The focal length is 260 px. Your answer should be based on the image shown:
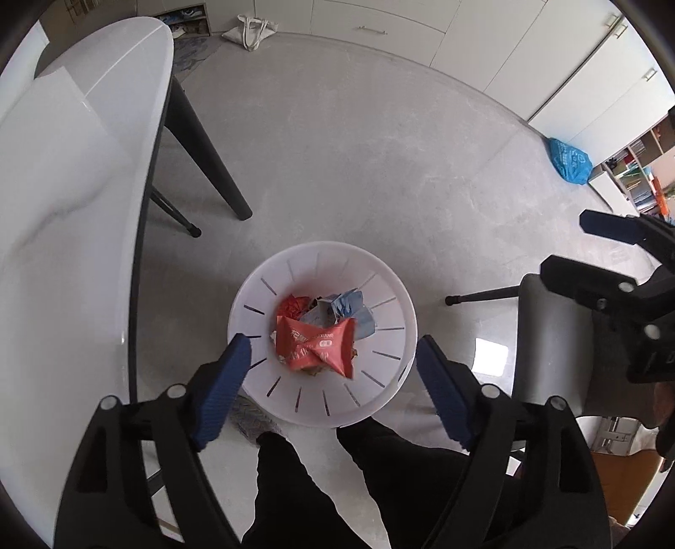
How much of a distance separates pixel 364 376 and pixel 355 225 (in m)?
0.621

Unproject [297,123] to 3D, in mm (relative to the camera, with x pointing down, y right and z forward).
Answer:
(-675, -156, 1006)

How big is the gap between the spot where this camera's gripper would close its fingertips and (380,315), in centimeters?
30.8

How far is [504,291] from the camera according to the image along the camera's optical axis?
23.97 inches

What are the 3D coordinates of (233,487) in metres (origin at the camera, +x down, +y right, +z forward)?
(0.792, -0.371, 0.674)

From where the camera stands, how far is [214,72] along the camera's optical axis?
104.6 centimetres

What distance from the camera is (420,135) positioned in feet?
3.488

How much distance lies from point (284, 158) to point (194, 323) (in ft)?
2.341

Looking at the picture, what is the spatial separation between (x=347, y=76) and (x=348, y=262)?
1.291 m

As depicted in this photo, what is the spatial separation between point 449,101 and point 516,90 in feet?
1.764

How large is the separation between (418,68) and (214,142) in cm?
130.1

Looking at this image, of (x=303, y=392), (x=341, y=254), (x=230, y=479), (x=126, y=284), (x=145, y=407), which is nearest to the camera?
(x=145, y=407)

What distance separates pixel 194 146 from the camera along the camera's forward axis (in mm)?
436

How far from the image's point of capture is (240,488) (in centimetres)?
67.7

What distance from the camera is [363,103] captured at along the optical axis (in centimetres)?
106.9

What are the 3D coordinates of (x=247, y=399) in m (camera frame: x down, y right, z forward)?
(0.411, -0.286, 0.763)

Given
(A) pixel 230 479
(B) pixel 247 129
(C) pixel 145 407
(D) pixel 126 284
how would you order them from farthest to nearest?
(B) pixel 247 129, (A) pixel 230 479, (D) pixel 126 284, (C) pixel 145 407

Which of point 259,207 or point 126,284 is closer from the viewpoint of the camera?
point 126,284

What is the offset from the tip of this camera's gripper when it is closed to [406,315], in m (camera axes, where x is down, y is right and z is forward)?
(0.022, 0.105, 0.229)

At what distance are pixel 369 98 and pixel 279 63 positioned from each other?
582 millimetres

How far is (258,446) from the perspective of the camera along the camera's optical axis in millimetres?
700

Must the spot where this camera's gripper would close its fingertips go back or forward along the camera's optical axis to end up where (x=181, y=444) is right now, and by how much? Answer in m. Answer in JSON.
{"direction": "back", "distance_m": 0.077}

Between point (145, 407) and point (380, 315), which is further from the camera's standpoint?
point (380, 315)

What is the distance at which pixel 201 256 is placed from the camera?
845mm

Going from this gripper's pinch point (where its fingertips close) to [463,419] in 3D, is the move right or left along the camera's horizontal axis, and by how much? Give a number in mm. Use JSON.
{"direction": "right", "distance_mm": 44}

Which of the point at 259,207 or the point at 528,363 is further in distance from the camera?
the point at 259,207

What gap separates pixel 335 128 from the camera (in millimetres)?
1018
